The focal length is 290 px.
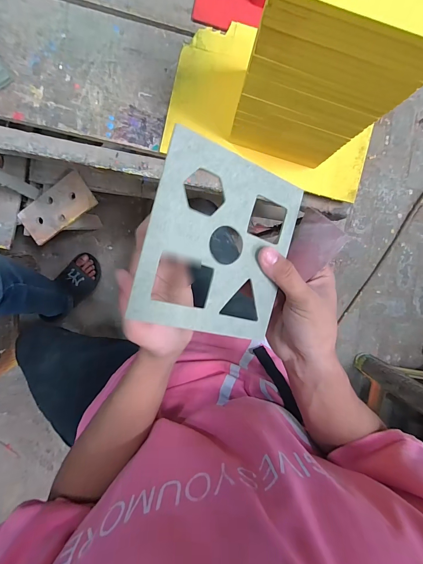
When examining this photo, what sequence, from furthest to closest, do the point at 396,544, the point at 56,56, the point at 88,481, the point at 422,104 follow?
the point at 422,104, the point at 56,56, the point at 88,481, the point at 396,544

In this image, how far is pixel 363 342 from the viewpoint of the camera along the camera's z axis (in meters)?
1.183

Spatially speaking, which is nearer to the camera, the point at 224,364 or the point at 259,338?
the point at 259,338

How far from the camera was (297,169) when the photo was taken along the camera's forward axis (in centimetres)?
45.6

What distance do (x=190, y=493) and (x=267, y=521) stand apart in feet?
0.228

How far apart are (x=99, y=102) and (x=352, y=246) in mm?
1025

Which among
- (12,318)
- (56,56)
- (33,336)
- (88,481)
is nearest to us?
(88,481)

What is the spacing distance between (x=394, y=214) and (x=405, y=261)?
199 mm

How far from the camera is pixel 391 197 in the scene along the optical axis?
1.161 metres

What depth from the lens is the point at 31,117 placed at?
1.396 feet

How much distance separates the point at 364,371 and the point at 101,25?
125.3 centimetres

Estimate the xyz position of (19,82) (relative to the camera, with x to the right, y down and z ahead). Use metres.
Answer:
(-0.272, -0.283, 0.422)

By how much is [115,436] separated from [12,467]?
46.33 inches

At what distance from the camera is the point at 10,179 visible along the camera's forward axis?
0.622 m

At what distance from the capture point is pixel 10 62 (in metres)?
0.417

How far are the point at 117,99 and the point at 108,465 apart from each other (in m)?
0.481

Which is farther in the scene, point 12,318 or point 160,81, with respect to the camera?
point 12,318

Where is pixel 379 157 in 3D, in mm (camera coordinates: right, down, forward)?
(663, -489, 1142)

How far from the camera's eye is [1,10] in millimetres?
416

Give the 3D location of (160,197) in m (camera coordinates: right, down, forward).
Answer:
(-0.034, -0.057, 0.197)

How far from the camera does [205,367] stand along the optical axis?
45.3 cm

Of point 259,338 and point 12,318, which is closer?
point 259,338

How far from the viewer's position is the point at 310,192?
46.0 cm
